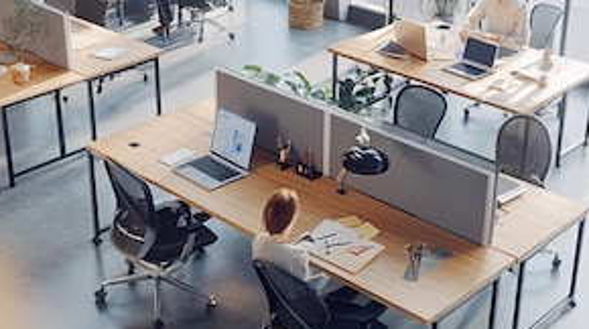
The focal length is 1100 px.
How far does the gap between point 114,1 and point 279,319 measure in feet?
20.6

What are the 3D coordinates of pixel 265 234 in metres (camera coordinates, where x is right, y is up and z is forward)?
(-0.15, -0.35, 5.51)

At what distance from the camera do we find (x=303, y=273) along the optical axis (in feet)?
17.9

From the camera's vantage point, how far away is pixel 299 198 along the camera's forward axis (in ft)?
21.1

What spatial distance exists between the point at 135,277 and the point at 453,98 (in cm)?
377

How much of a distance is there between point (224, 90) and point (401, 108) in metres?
1.29

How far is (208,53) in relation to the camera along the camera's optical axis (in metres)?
10.6

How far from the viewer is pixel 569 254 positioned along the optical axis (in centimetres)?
719

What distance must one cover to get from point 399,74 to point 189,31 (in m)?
3.42

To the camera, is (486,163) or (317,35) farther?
(317,35)

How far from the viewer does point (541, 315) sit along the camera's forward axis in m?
6.57

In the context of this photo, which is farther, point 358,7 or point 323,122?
point 358,7

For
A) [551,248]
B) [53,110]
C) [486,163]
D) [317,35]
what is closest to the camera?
[486,163]

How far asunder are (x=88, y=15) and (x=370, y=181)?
4.45m

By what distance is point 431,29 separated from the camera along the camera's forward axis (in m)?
9.15

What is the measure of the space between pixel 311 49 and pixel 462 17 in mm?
1606

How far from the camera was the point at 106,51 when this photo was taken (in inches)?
346

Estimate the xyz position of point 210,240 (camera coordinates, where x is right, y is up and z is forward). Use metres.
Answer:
(-0.50, -0.45, 6.57)

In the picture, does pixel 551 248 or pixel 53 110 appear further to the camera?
pixel 53 110

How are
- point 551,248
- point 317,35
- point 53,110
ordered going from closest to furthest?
point 551,248
point 53,110
point 317,35

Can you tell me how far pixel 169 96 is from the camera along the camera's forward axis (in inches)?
380

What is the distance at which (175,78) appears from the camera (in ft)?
32.8

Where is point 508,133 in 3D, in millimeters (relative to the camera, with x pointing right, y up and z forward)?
(1349, 199, 7004)
